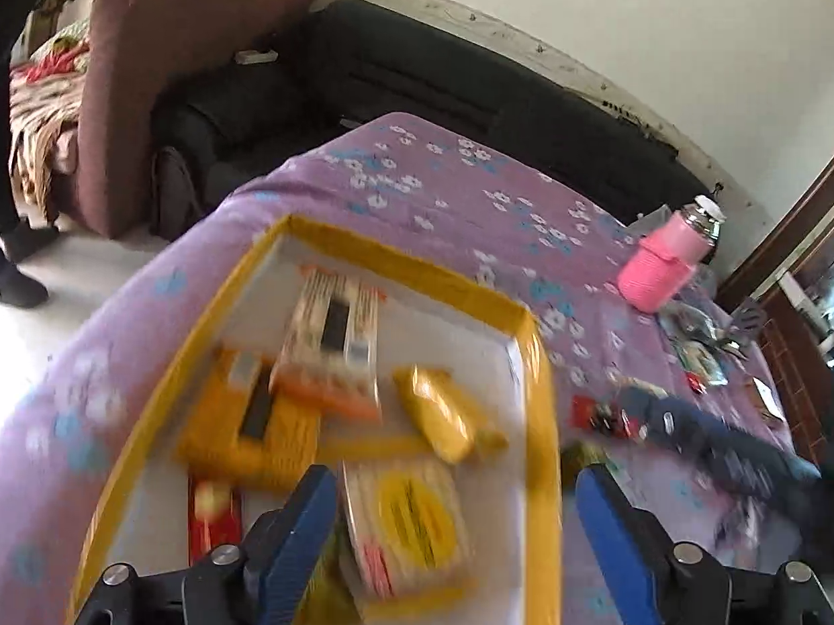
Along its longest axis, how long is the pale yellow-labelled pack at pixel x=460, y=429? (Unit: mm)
72 millimeters.
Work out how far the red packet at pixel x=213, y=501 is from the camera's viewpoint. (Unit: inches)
6.8 inches.
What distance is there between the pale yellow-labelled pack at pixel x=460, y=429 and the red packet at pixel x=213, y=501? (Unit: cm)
14.2 centimeters.
